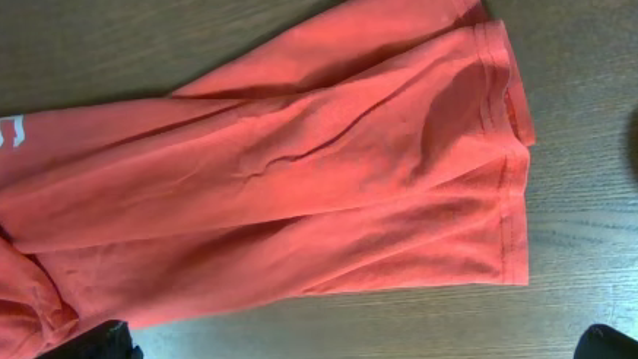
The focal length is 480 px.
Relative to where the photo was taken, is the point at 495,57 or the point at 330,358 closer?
the point at 495,57

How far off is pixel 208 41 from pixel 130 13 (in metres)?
0.061

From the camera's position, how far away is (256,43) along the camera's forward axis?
0.308 metres

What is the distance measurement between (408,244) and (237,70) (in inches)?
6.13

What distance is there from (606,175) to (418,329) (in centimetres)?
16.0

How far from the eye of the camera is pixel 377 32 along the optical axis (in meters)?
0.269

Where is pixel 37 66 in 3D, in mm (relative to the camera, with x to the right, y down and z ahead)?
(-211, -85, 370)

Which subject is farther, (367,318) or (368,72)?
(367,318)

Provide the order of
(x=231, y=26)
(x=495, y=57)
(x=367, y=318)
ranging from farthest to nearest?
(x=367, y=318), (x=231, y=26), (x=495, y=57)

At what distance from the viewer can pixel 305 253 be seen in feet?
1.058

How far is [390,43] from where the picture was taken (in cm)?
26.9

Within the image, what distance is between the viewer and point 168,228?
1.126 feet

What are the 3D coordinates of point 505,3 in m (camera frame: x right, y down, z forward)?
(0.104, -0.098, 0.254)

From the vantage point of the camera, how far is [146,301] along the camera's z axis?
1.239 feet

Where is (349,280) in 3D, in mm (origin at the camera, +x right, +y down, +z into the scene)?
(22, 69, 324)

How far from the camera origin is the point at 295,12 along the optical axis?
0.963 feet

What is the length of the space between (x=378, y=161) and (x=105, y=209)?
212 millimetres

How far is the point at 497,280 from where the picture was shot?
291 mm

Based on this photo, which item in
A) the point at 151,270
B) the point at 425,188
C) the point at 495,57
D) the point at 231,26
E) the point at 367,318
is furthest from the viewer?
the point at 151,270

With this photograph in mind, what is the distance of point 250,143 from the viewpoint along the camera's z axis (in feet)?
1.003

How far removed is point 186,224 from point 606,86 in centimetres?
27.7

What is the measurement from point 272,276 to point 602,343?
0.880ft

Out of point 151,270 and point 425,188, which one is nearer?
point 425,188
